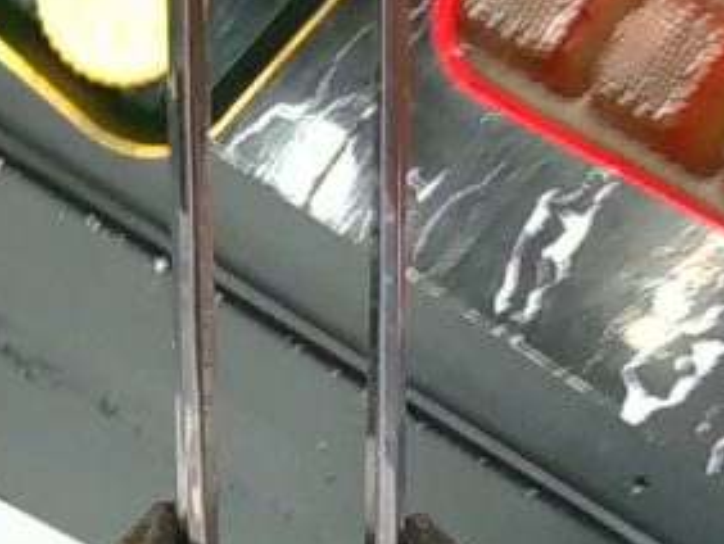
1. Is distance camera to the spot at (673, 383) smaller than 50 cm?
yes
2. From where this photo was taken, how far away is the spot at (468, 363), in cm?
approximately 36.9 cm
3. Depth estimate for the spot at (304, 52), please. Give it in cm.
approximately 31.9 cm
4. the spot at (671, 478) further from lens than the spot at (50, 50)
yes
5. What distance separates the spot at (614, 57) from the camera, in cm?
approximately 31.4 cm
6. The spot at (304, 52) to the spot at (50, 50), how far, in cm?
approximately 7.7 cm
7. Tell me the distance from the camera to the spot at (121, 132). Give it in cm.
approximately 30.8 cm
